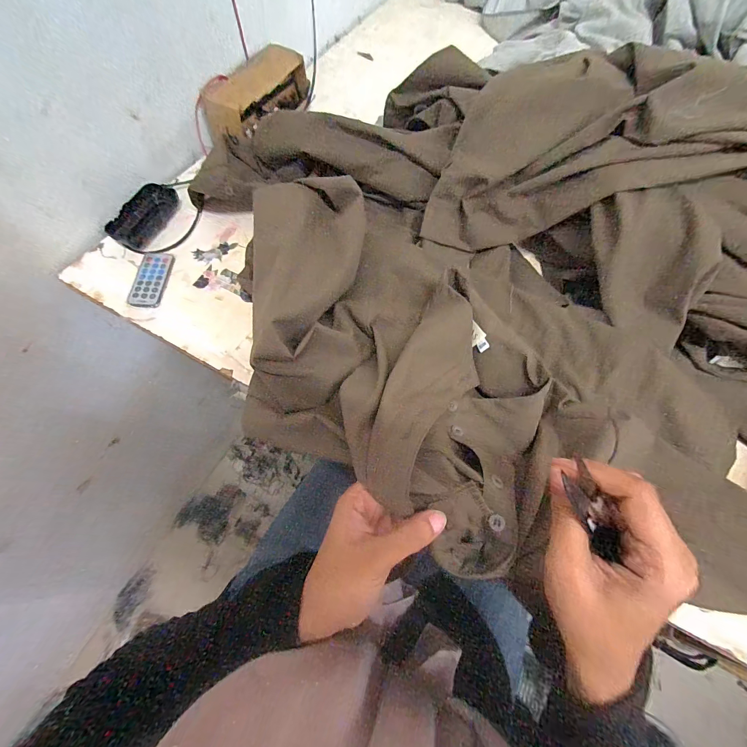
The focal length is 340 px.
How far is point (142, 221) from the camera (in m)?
0.46
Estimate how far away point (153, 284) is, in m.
0.44
